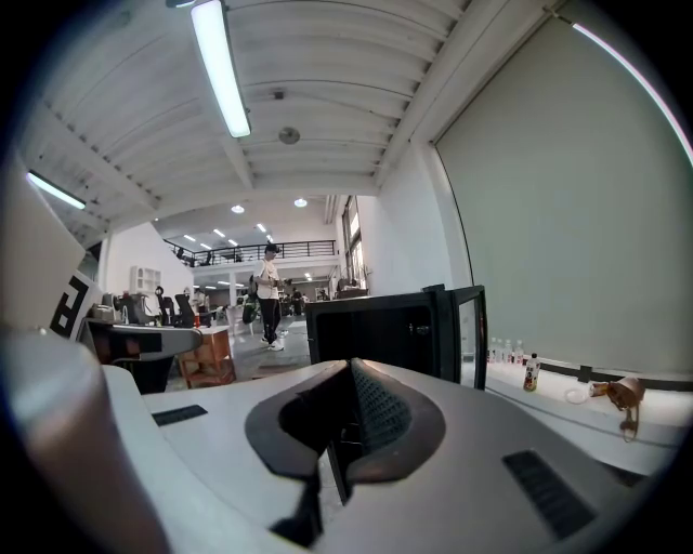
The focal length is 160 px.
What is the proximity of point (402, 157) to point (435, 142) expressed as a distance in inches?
19.13

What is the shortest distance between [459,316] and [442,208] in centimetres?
143.0

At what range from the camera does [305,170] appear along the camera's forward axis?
2290 millimetres

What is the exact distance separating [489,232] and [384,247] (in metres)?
1.655

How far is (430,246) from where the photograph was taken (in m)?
1.551

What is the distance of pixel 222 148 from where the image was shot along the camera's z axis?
1.470m

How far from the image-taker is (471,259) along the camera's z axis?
4.319 feet

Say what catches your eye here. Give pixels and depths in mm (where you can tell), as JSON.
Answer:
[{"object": "fridge", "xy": [373, 328], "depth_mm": 745}, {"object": "person", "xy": [269, 290]}]

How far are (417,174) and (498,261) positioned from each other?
1.262 m

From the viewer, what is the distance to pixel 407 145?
5.531 feet

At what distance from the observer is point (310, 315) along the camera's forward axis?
19.55 inches

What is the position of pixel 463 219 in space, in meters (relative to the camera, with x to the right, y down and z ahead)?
(1.107, -0.567, 1.350)

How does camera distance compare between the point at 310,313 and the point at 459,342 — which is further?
the point at 310,313

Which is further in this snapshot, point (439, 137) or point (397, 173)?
point (397, 173)

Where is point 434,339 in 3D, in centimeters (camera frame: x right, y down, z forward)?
(22.6, 16.4, 39.2)

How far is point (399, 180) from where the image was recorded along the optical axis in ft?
6.579

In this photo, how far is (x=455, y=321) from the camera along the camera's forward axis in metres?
0.334
